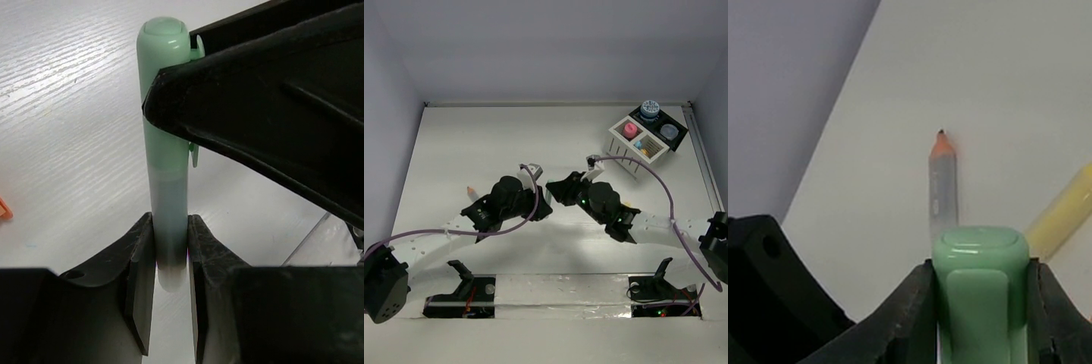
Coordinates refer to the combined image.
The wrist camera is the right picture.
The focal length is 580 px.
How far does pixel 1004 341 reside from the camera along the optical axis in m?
0.141

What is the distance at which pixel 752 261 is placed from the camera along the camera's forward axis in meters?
0.170

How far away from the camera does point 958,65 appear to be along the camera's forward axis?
498 millimetres

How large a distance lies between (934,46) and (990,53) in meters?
0.085

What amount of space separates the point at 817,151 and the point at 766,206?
91mm

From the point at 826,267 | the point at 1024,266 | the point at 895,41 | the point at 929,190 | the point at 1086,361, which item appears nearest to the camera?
the point at 1086,361

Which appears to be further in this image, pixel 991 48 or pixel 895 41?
pixel 895 41

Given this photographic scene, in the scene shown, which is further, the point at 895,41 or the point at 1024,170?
the point at 895,41

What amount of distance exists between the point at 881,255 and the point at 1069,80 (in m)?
0.208

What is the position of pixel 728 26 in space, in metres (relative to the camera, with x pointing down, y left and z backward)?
(-0.157, 0.182, -0.631)

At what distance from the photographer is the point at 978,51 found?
48.1 cm

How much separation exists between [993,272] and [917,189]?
13.57 inches

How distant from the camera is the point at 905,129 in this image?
52.6 cm

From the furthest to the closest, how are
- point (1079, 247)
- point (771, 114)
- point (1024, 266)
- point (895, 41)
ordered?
point (771, 114) > point (895, 41) > point (1079, 247) > point (1024, 266)

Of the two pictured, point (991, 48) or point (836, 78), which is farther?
point (836, 78)

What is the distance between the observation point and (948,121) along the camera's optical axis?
478mm

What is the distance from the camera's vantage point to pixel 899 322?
4.17 inches

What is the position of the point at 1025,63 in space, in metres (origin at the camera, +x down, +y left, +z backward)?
(-0.088, -0.086, -0.426)

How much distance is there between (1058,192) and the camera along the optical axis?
0.355 meters

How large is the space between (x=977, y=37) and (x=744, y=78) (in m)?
0.278

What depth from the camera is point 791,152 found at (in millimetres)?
686

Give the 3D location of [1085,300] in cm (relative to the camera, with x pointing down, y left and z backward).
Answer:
(6.6, -9.8, -31.0)

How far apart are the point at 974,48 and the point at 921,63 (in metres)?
0.072
